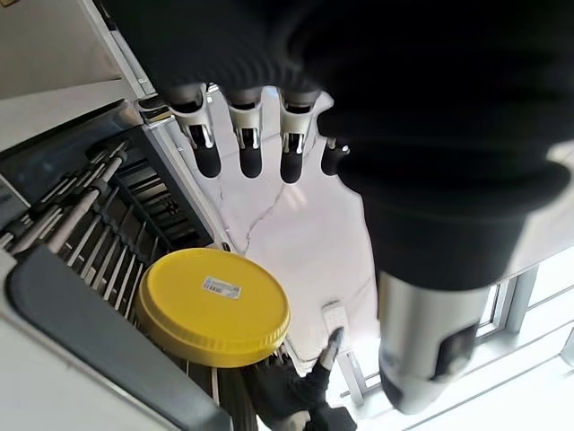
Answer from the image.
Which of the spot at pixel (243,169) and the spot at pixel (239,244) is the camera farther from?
spot at pixel (239,244)
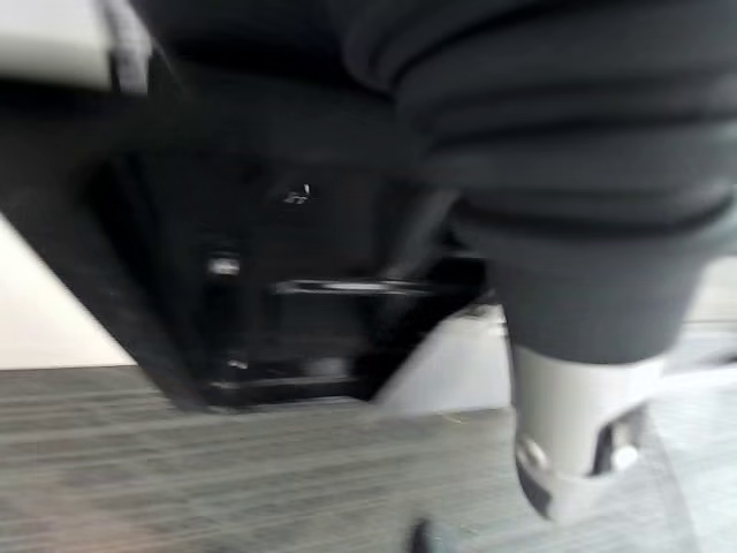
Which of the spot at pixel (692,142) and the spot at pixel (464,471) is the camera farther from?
spot at pixel (464,471)
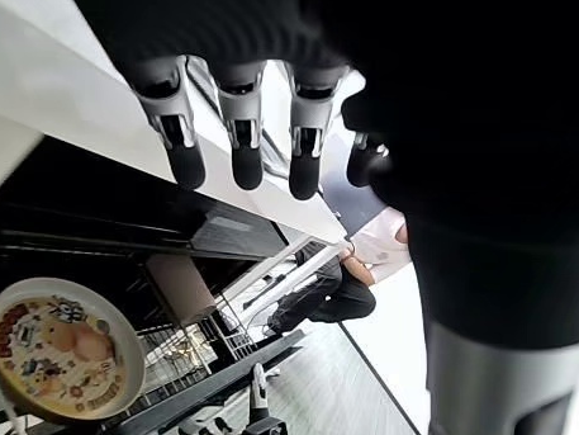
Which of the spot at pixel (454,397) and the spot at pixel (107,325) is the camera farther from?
spot at pixel (107,325)
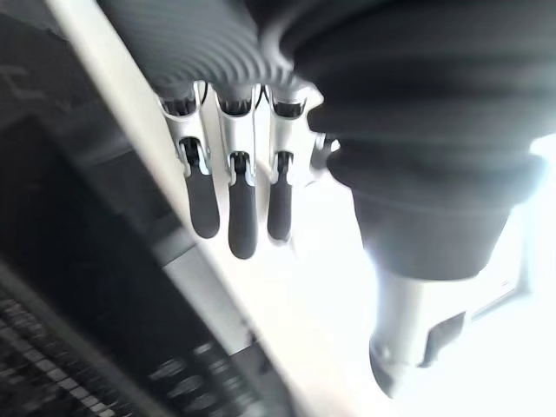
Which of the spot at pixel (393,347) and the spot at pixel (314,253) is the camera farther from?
spot at pixel (314,253)
